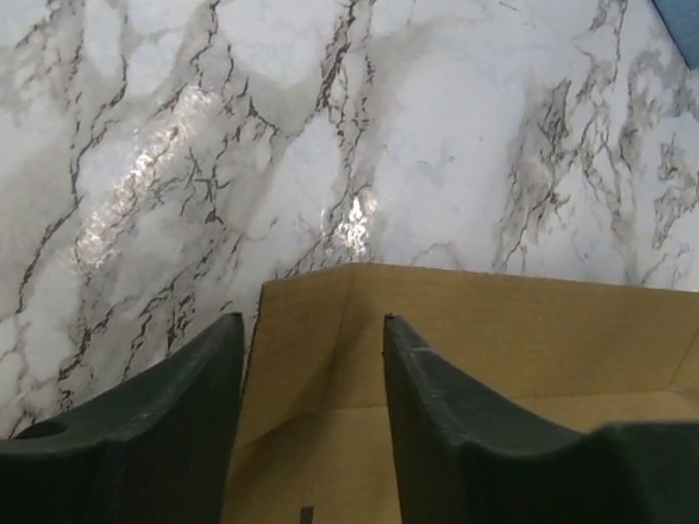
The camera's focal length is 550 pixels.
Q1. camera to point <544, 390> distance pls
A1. 8 inches

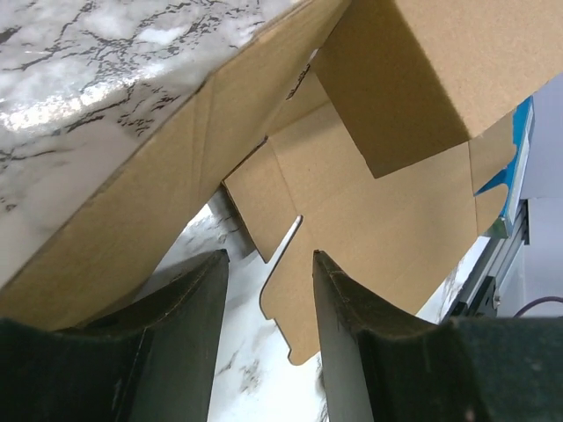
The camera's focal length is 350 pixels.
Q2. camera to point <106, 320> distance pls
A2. 3 inches

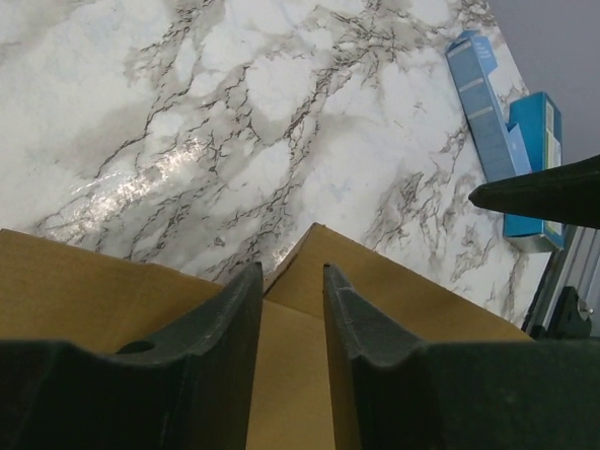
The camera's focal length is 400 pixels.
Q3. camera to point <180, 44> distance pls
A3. 9 inches

